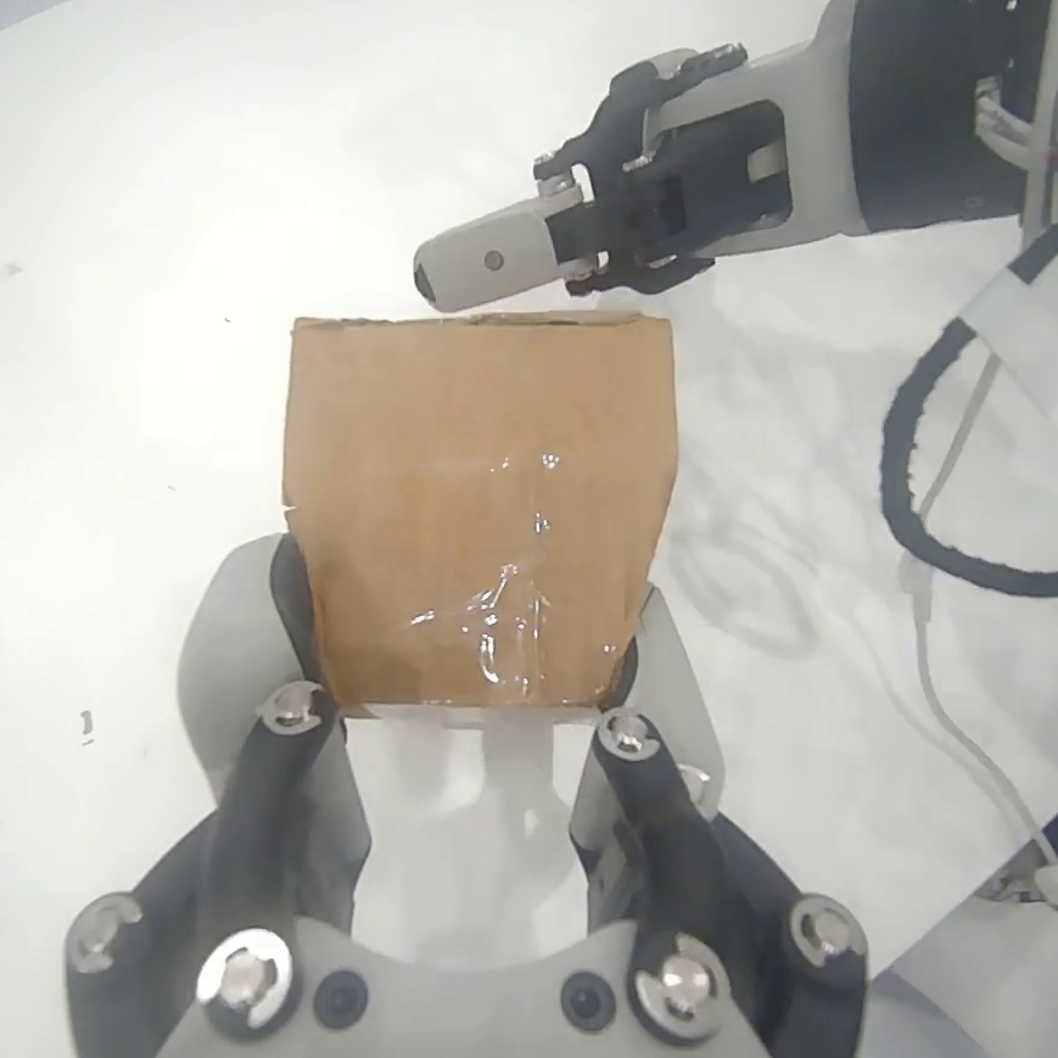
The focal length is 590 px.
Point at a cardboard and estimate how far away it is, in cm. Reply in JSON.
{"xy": [480, 475], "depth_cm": 11.5}
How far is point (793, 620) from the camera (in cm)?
21.2
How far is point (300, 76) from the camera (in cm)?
28.0
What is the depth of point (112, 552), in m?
0.216
